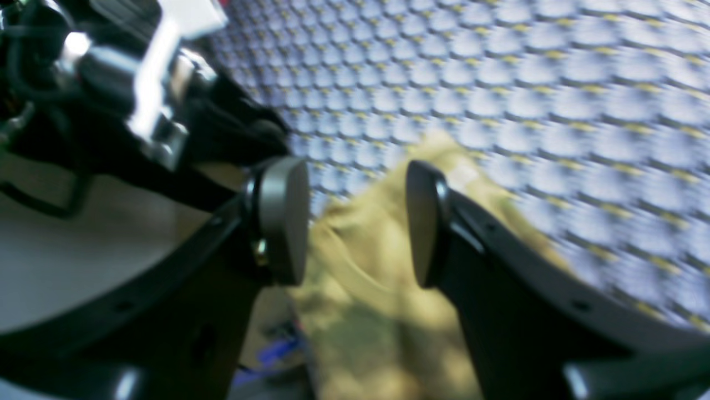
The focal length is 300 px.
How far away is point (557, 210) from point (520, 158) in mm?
41

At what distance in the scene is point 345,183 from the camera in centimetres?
26.4

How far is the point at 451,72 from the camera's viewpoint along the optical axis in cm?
24.3

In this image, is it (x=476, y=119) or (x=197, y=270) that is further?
(x=476, y=119)

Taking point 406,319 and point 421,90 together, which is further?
point 421,90

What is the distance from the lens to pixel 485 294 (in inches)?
2.91

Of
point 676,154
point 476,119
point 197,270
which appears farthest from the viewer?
point 476,119

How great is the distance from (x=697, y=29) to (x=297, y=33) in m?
0.335

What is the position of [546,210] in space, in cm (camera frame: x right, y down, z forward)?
(11.9, 0.6, 18.9)

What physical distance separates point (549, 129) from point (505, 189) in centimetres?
4.9

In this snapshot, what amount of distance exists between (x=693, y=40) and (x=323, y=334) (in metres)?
0.291

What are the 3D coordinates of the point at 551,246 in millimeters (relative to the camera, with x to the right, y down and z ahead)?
(118, 28, 183)

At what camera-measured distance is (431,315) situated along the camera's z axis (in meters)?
0.182

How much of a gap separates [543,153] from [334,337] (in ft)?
0.605

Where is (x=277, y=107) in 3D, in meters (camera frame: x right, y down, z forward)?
(-0.086, -0.102, 0.334)

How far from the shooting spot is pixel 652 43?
0.603ft

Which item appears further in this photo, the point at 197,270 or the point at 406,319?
the point at 406,319

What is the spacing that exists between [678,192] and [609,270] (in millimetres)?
55

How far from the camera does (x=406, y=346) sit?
18.6 centimetres

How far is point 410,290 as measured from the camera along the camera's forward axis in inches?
7.56

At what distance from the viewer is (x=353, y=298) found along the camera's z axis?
203 mm

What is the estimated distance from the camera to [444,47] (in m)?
0.250

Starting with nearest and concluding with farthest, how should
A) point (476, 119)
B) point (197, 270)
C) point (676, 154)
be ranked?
point (197, 270) < point (676, 154) < point (476, 119)
